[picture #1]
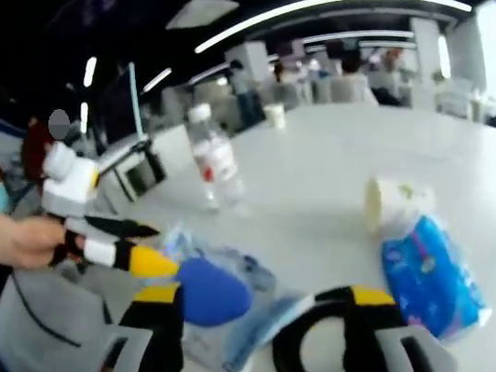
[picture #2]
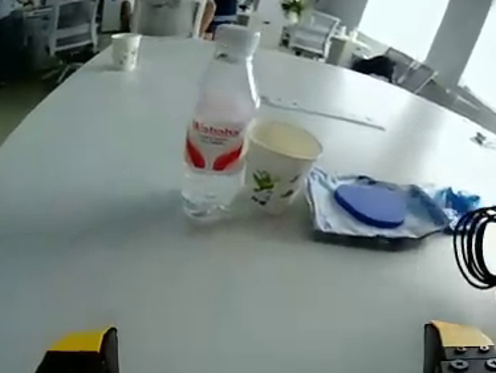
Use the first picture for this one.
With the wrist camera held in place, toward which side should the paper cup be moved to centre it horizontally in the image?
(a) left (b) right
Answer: a
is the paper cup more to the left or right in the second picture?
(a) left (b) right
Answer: a
